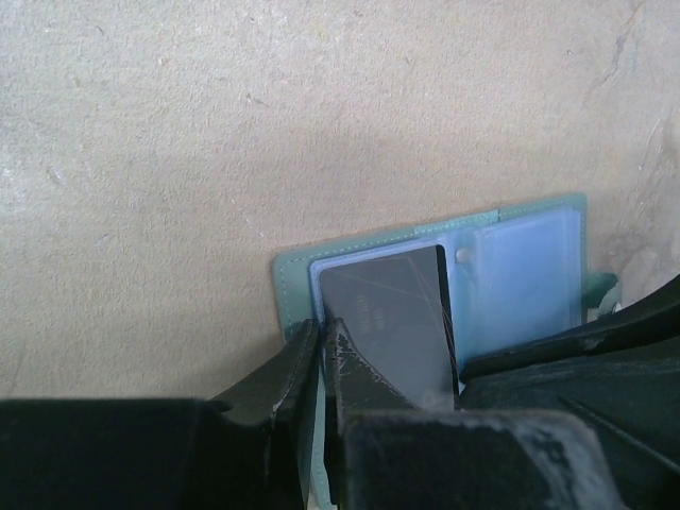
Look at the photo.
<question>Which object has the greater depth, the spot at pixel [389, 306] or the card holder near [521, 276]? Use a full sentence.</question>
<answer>In this photo, of the spot at pixel [389, 306] and the card holder near [521, 276], the more distant one is the card holder near [521, 276].</answer>
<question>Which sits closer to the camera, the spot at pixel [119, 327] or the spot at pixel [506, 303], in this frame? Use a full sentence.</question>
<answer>Of the spot at pixel [506, 303] and the spot at pixel [119, 327], the one nearer the lens is the spot at pixel [119, 327].</answer>
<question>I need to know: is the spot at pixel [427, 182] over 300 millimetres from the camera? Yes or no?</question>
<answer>No.</answer>
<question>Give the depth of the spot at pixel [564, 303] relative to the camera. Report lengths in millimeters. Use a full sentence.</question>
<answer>The z-distance from the camera to the spot at pixel [564, 303] is 206 millimetres.</answer>
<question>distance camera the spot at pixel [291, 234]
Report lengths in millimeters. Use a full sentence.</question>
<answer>Relative to the camera, the spot at pixel [291, 234] sits at a depth of 146 millimetres.</answer>
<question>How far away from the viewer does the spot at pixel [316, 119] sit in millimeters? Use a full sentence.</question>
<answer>From the lens, the spot at pixel [316, 119] is about 144 millimetres away.</answer>
